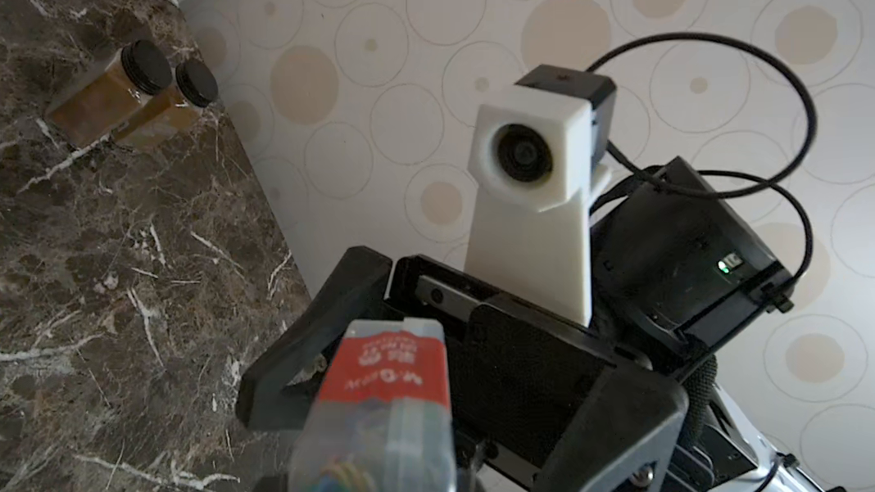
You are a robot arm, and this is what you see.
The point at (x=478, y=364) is 31.2 cm above the work surface.
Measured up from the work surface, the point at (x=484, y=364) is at 31.5 cm.
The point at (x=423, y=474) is 33.5 cm above the work surface.
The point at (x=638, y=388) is 36.2 cm above the work surface.
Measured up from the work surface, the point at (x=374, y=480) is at 32.9 cm.
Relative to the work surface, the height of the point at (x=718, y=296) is 40.3 cm.
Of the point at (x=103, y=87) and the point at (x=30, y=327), the point at (x=30, y=327) is lower.
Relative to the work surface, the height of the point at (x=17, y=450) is 0.0 cm.
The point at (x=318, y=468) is 32.1 cm above the work surface.
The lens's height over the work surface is 36.8 cm.
